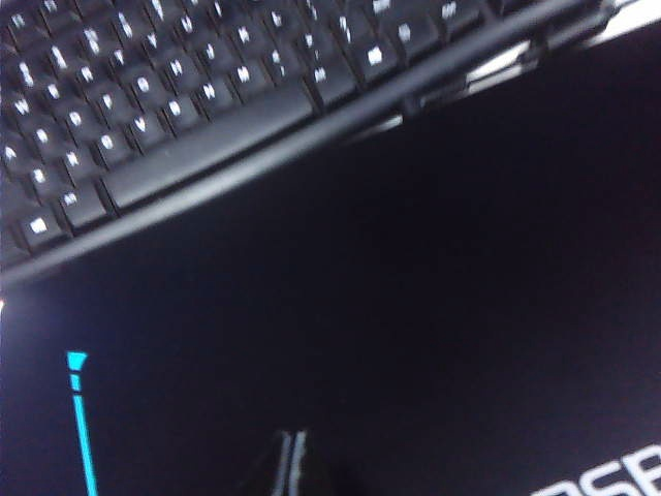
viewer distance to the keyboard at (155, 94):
24.0 cm
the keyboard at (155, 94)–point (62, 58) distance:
5.9 cm
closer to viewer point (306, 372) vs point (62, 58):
Point (306, 372)
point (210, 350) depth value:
20.1 cm
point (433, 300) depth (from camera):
19.4 cm
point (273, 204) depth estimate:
21.5 cm
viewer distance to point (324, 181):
21.5 cm
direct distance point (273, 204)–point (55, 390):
12.6 cm
